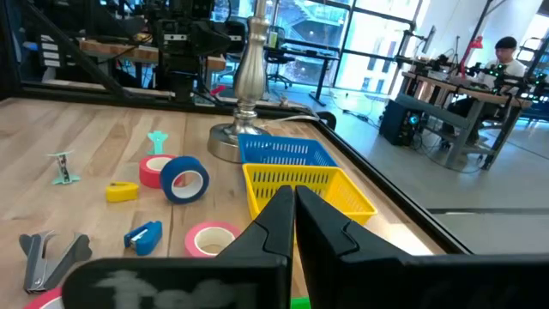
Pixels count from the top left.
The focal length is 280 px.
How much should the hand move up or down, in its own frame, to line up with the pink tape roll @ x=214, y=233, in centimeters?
In the gripper's own frame, the vertical correction needed to align with the pink tape roll @ x=214, y=233 is 13.6 centimeters down.

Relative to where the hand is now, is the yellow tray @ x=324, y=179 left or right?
Right for the yellow tray @ x=324, y=179.

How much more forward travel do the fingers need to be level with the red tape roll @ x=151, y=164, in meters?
Around 0.291 meters to go.

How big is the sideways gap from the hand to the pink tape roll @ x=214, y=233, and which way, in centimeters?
About 7.6 centimeters to the left.

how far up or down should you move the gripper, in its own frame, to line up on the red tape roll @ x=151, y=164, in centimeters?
For the arm to point straight at the red tape roll @ x=151, y=164, its up/down shift in the gripper's frame is 10.6 centimeters down.

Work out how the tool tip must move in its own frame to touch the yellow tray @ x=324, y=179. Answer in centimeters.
Using the gripper's own axes, the move from the fingertips to the yellow tray @ x=324, y=179 is 6.7 centimeters to the right, 13.1 centimeters down and 29.1 centimeters forward.

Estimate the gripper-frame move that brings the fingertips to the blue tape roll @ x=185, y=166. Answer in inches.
It's 4.8 inches to the left, 3.3 inches down and 9.2 inches forward in the gripper's frame.

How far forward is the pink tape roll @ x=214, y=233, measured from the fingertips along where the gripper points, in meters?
It's 0.164 meters.

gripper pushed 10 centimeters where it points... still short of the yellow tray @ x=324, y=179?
Yes.

